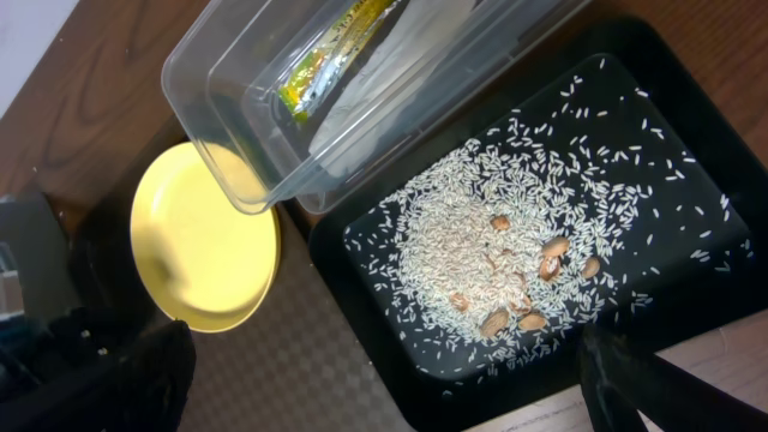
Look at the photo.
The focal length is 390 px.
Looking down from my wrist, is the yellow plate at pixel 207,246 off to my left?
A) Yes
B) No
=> A)
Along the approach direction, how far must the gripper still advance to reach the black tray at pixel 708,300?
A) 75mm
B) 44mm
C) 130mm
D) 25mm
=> C)
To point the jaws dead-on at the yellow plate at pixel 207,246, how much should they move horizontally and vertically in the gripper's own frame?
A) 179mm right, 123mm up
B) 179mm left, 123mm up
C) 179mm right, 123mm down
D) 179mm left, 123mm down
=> D)
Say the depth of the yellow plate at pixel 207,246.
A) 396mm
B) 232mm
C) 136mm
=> A)
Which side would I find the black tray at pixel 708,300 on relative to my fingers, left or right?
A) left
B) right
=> B)
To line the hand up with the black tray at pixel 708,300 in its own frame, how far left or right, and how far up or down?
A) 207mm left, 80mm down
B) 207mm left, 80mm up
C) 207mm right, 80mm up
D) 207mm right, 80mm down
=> D)
